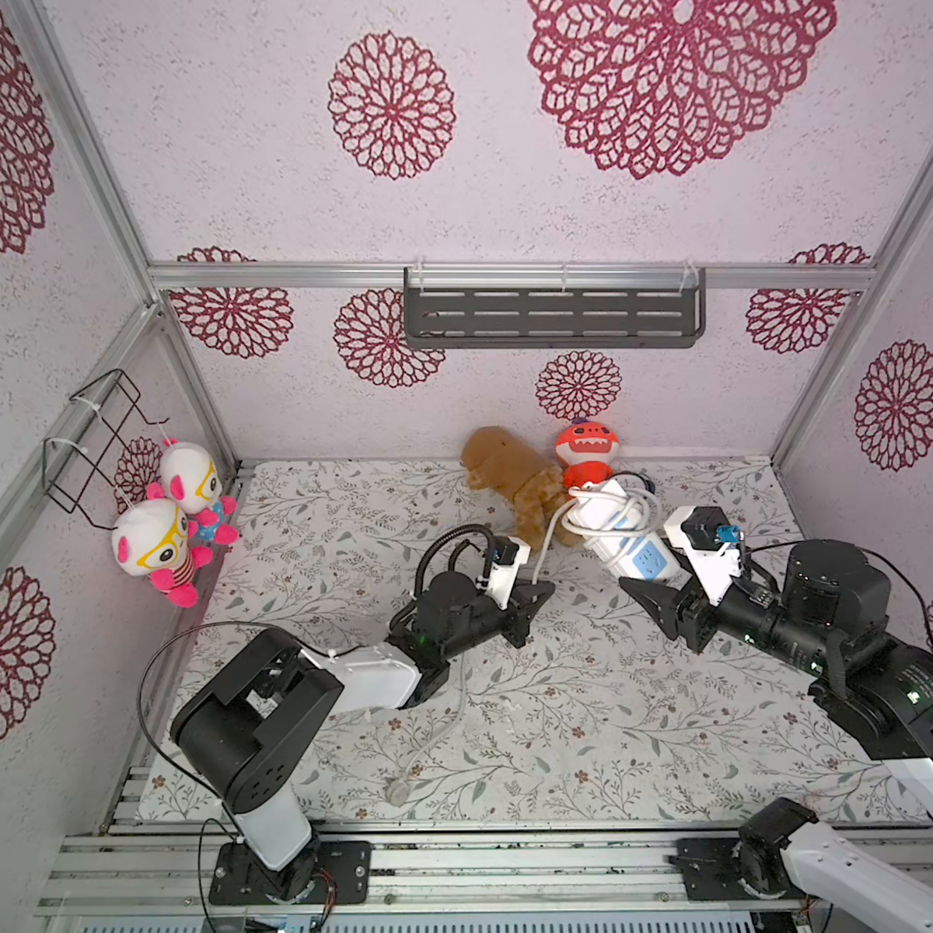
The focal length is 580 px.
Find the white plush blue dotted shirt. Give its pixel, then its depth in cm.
(191, 482), 96.0 cm
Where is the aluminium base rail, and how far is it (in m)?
(623, 877), 0.767 m
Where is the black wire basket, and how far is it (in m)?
(107, 408), 0.820 m
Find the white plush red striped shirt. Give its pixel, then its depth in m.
(152, 539), 0.860 m
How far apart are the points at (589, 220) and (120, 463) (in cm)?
82.6
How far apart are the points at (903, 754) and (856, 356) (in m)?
0.85
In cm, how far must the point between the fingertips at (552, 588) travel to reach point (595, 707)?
21.3
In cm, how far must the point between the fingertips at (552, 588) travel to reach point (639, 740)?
27.0
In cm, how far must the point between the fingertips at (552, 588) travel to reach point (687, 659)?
28.8
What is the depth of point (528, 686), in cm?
92.3
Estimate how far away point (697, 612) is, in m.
0.53
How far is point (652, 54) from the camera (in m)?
0.74
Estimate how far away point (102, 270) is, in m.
0.87
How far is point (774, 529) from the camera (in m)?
1.13
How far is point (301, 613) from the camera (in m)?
1.01
